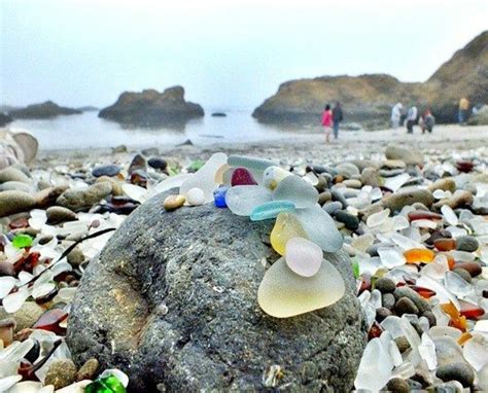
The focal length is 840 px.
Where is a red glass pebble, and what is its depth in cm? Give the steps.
Position in the image: (51, 321)
Edge pixels: (32, 327), (67, 316)
Apparent span = sqrt((67 - 32)^2 + (327 - 316)^2) = 37 px
Actual span ≈ 2.0 cm
Distance from the camera = focal length * actual span / apparent span = 840 * 2.0 / 37 = 45.4 cm
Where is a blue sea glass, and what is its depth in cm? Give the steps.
Position in the image: (271, 210)
Edge pixels: (251, 215), (293, 204)
Apparent span = sqrt((293 - 251)^2 + (215 - 204)^2) = 43 px
Actual span ≈ 2.1 cm
Distance from the camera = focal length * actual span / apparent span = 840 * 2.1 / 43 = 41.0 cm
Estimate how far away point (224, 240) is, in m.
0.40
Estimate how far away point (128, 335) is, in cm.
39.5
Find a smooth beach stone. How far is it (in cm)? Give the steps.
Position in the image: (299, 290)
Edge pixels: (257, 295), (343, 284)
Apparent span = sqrt((343 - 257)^2 + (295 - 284)^2) = 87 px
Actual span ≈ 3.9 cm
Distance from the camera = focal length * actual span / apparent span = 840 * 3.9 / 87 = 37.7 cm
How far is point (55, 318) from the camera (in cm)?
46.5
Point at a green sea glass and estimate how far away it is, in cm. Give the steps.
Position in the image: (295, 191)
Edge pixels: (276, 186), (317, 198)
Apparent span = sqrt((317 - 276)^2 + (198 - 186)^2) = 43 px
Actual span ≈ 2.1 cm
Distance from the camera = focal length * actual span / apparent span = 840 * 2.1 / 43 = 41.0 cm
